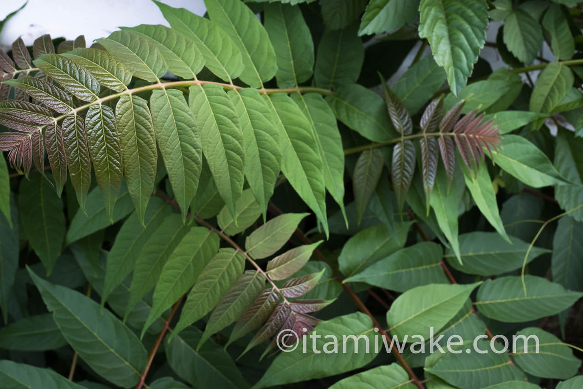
From the image, the width of the green leaflet at pixel [301, 155] is estimated at 2.8 centimetres.
By my estimate, the green leaflet at pixel [301, 155] is 43.1 centimetres from the camera.
Physically, the glossy green leaf at pixel [177, 143] is about 7.8 centimetres in length.
The overall length of the green leaflet at pixel [301, 155] works out to 10.8 centimetres.
